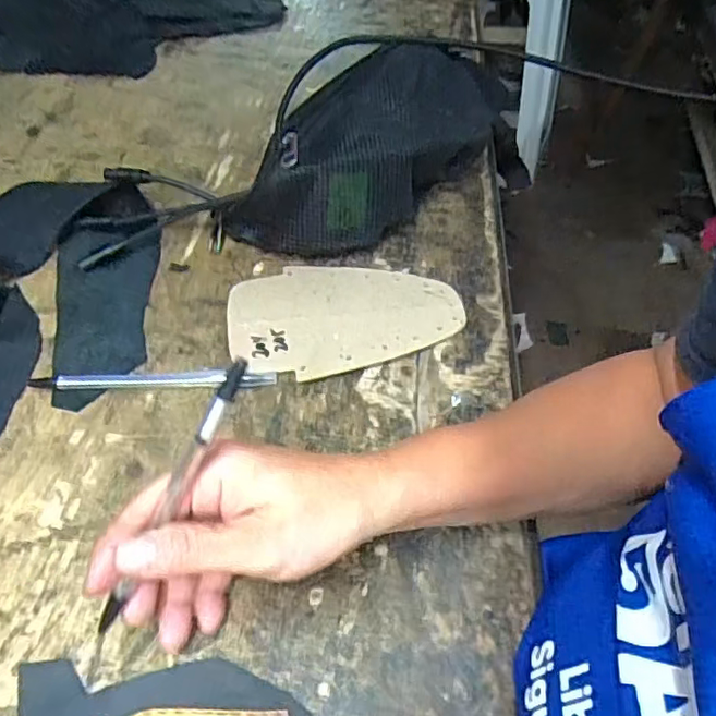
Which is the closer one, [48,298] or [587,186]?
[48,298]

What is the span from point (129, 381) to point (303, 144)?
0.642 ft

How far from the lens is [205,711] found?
294 mm

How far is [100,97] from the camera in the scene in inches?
24.71

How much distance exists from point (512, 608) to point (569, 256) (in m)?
1.425

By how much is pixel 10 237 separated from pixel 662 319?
1442 millimetres

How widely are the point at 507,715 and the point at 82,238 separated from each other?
415 mm

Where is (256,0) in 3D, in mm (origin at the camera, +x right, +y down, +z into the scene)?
(-127, -449, 788)

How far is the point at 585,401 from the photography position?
1.088 feet

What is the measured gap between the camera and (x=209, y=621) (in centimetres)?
30.8

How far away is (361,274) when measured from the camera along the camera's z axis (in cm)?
47.9

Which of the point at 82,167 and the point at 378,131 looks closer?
the point at 378,131

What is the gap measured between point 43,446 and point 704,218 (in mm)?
1719

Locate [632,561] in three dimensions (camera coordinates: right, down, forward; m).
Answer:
(0.111, 0.082, 0.256)

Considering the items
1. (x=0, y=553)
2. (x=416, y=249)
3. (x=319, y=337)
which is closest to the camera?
(x=0, y=553)

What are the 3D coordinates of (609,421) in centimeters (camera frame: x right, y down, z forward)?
(13.0, 3.3, 32.4)

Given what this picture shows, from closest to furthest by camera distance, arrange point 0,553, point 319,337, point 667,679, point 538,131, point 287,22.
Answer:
point 667,679, point 0,553, point 319,337, point 287,22, point 538,131

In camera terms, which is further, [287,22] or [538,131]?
[538,131]

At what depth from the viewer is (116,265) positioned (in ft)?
1.515

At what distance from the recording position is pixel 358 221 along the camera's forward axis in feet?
1.578

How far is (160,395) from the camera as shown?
40.5 centimetres

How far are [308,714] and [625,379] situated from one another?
0.226 m

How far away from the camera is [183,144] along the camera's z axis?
23.08 inches
